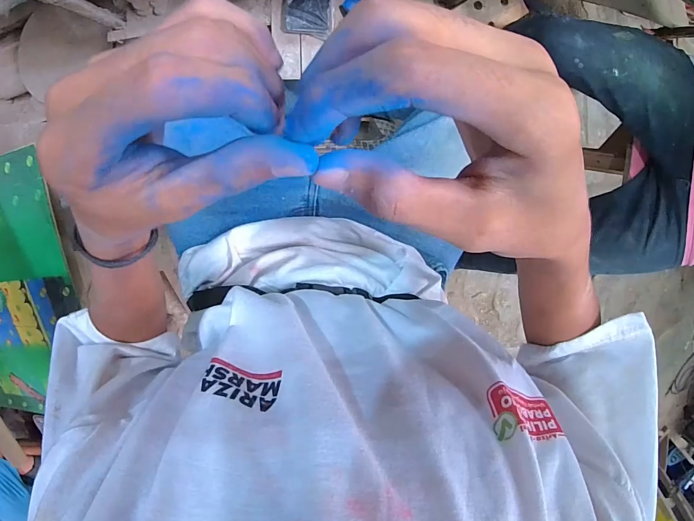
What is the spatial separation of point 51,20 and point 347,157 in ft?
3.529

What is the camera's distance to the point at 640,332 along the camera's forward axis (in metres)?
0.238

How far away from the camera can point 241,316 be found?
28.5 centimetres

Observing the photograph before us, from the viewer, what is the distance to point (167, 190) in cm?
11.0

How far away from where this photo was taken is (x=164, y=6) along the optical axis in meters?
0.537

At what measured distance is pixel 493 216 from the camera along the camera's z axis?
0.368 feet

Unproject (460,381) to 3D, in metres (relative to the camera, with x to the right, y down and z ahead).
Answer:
(0.078, 0.081, 0.246)

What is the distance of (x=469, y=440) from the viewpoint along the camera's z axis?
193mm

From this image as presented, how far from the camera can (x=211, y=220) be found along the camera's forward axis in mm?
448

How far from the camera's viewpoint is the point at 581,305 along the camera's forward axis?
230 mm

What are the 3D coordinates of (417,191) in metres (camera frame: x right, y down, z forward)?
(0.020, -0.019, 0.108)

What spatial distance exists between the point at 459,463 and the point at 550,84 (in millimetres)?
177

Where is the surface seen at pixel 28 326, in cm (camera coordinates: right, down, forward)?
(-41.3, 9.6, 37.9)

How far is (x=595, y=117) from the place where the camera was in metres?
0.967
